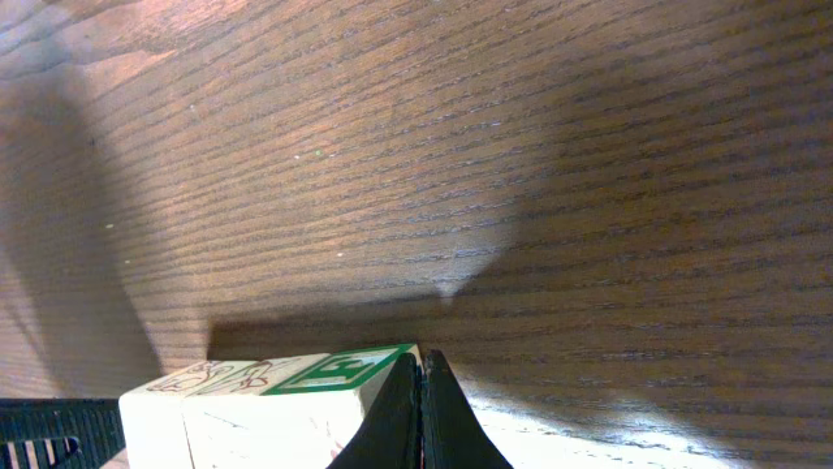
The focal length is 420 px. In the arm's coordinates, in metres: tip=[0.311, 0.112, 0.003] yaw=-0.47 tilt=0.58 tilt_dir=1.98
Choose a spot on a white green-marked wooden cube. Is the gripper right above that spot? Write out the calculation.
White green-marked wooden cube: pixel (270, 414)
Spot straight below the gripper: (438, 365)
Gap right in the image ≈ -0.027 m
Gap up in the image ≈ -0.006 m
Image right, in the arm's axes = (cos(yaw), sin(yaw)) = (cos(-0.47), sin(-0.47)) = (0.892, -0.453)
Image up, in the arm's axes = (-sin(yaw), cos(yaw)) = (0.453, 0.892)
Move = gap right × image right + gap up × image up = -0.027 × (0.892, -0.453) + (-0.006) × (0.453, 0.892) = (-0.027, 0.007) m
Goal = tip + move = (0.311, 0.112) + (-0.027, 0.007) = (0.284, 0.119) m
Length of the move = √((-0.027)² + 0.007²) = 0.028 m
Lined up (within 0.02 m)? 0.028 ≥ 0.02, so no
